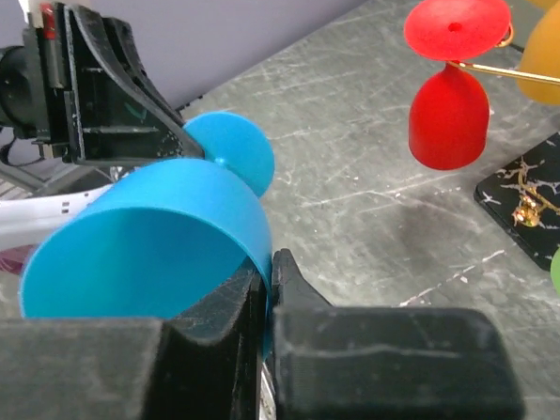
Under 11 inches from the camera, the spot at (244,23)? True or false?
false
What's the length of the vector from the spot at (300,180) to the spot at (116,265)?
17.4 inches
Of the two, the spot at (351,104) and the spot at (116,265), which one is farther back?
the spot at (351,104)
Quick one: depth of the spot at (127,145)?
10.2 inches
